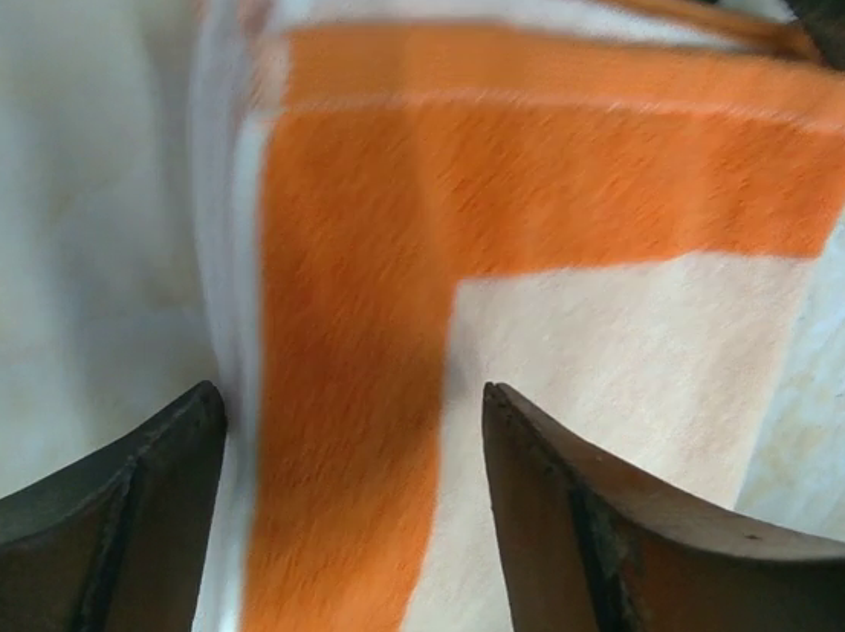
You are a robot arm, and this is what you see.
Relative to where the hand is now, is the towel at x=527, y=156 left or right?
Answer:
right
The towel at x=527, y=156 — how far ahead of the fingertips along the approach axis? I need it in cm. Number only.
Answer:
4.1
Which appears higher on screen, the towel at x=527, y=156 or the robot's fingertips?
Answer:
the towel at x=527, y=156
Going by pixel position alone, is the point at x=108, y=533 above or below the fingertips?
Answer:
below
